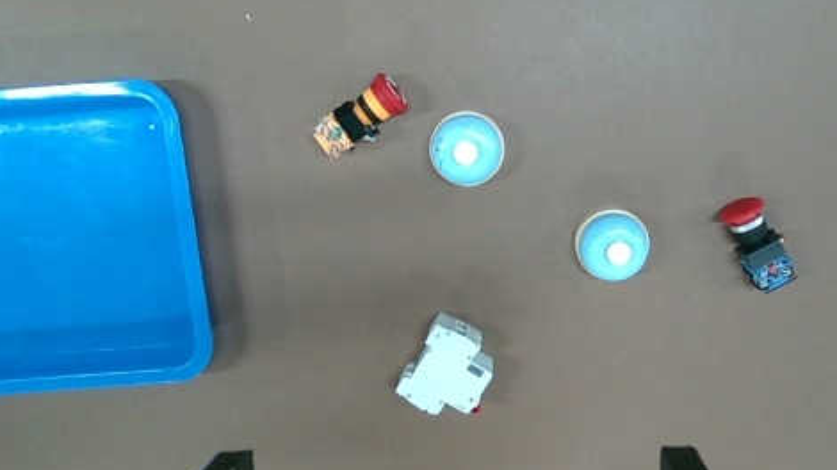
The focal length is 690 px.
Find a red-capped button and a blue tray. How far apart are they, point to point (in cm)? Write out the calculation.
Red-capped button: at (741, 209), depth ≈ 58.6 cm
Blue tray: at (65, 269), depth ≈ 61.8 cm
Difference in the image plane ≈ 60.2 cm
Depth difference = 61.8 - 58.6 = 3.2 cm
Straight-line distance = sqrt(difference in the image plane^2 + depth difference^2) = sqrt(60.2^2 + 3.2^2) = 60.3 cm
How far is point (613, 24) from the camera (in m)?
0.581
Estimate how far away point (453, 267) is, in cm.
61.9
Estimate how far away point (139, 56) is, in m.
0.587
